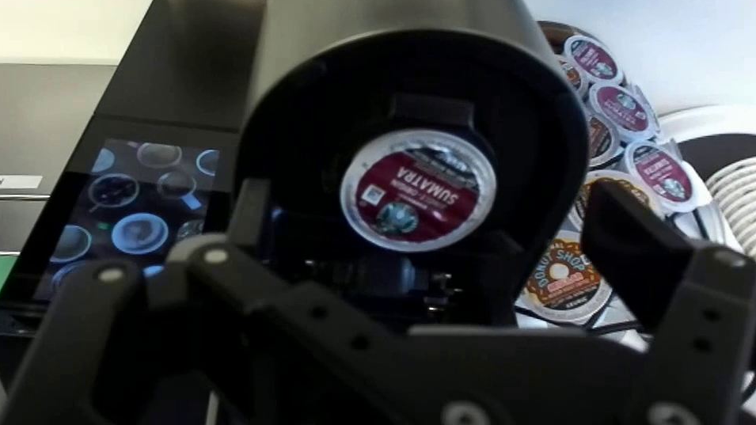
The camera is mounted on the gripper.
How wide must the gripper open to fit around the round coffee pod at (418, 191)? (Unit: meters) Maybe 0.051m.
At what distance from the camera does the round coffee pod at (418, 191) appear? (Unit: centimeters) The depth is 18.8cm.
